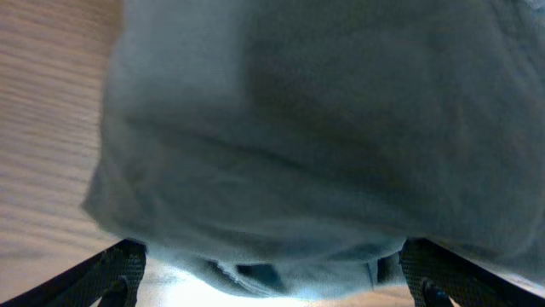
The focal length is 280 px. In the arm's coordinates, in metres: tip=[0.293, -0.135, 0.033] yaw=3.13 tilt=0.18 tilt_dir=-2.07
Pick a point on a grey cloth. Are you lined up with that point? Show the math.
Grey cloth: at (324, 124)
Going straight down, the gripper lands at: (267, 215)
Gap right in the picture ≈ 0.025 m
Gap up in the picture ≈ 0.037 m
Picture right, in the arm's axes = (cos(yaw), sin(yaw)) = (cos(3.13), sin(3.13)) = (-1.000, 0.012)
Picture up, in the arm's axes = (-sin(yaw), cos(yaw)) = (-0.012, -1.000)
Move = gap right * picture right + gap up * picture up = 0.025 * (-1.000, 0.012) + 0.037 * (-0.012, -1.000) = (-0.025, -0.037) m
Goal = tip + move = (0.293, -0.135) + (-0.025, -0.037) = (0.268, -0.172) m
Length of the move = sqrt((-0.025)^2 + (-0.037)^2) = 0.045 m
Lined up (within 0.02 m)? 0.045 >= 0.02, so no
